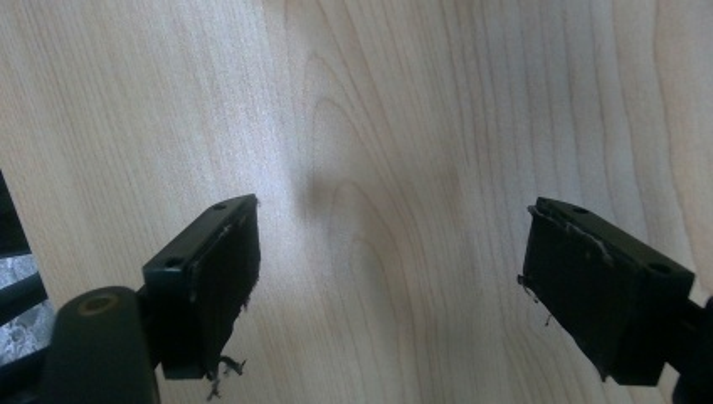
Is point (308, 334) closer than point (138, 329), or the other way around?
point (138, 329)

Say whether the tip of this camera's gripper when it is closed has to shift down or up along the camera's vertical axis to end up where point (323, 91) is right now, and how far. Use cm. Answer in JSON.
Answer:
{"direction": "up", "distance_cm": 4.5}

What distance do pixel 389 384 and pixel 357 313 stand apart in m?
0.032

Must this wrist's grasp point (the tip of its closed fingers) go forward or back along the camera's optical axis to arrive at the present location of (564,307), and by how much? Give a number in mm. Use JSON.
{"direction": "back", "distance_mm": 29}

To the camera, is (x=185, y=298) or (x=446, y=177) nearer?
(x=185, y=298)

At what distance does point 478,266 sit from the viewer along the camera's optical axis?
0.440ft

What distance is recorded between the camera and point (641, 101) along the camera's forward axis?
0.123 metres

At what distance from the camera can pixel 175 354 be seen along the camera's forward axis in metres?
0.067

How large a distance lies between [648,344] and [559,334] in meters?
0.078

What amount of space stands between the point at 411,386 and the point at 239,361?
0.068 metres

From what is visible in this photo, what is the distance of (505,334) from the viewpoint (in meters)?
0.138

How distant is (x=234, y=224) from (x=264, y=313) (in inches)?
2.75

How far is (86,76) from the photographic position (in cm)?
13.0

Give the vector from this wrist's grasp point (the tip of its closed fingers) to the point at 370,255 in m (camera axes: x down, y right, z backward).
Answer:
(0.013, -0.003, -0.023)

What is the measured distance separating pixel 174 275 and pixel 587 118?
134 millimetres

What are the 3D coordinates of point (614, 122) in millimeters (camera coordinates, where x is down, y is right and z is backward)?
(-27, 89, -125)

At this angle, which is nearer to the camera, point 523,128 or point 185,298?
point 185,298

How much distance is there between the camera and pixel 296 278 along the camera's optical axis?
13.8cm

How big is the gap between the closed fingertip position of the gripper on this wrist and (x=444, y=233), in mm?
31

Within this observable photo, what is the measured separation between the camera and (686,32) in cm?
12.0

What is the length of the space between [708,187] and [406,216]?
0.345 ft

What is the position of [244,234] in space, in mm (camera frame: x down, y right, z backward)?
(8, -27, -88)

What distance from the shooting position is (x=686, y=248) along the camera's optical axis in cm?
13.0

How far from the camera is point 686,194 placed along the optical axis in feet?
0.417

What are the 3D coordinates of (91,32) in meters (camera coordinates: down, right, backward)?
(-0.060, -0.093, -0.128)
